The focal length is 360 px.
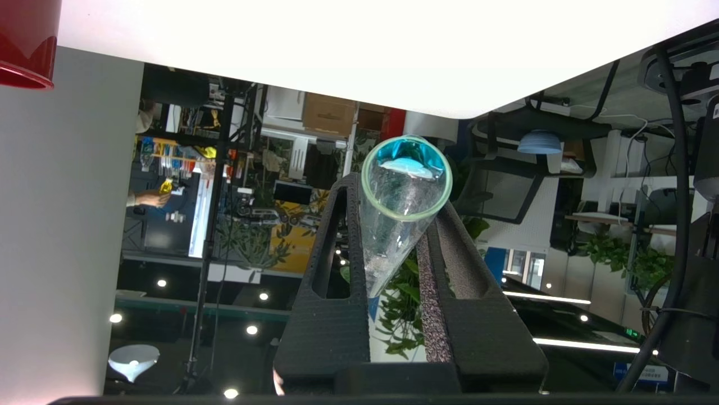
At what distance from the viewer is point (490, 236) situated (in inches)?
107.02

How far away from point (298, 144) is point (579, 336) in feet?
11.633

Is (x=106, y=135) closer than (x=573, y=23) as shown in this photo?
No

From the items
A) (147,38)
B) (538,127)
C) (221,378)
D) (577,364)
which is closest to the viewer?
(147,38)

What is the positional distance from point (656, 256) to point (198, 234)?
13.574 ft

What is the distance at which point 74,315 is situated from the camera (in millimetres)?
694

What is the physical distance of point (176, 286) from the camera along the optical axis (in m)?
3.903

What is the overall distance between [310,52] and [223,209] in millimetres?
2467

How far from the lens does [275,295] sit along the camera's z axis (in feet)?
13.056

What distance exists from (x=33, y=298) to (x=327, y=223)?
709 millimetres

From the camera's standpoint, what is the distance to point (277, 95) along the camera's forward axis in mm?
2706

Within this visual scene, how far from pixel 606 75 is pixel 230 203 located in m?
2.426

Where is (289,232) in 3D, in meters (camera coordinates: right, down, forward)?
(-0.691, 0.335, 3.779)

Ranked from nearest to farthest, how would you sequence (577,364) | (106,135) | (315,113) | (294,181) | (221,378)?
1. (106,135)
2. (315,113)
3. (294,181)
4. (577,364)
5. (221,378)

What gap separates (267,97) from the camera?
106.57 inches

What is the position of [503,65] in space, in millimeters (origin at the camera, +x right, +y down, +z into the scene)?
(122, -110, 297)

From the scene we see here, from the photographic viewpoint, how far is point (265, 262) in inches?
151.05

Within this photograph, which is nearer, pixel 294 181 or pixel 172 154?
pixel 172 154

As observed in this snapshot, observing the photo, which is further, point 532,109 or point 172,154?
point 172,154

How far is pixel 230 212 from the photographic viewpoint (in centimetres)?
263.8

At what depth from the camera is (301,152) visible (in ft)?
9.849

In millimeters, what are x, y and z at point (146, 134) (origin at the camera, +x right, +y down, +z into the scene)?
(-1053, -330, 1812)

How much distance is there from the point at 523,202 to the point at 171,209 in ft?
10.783
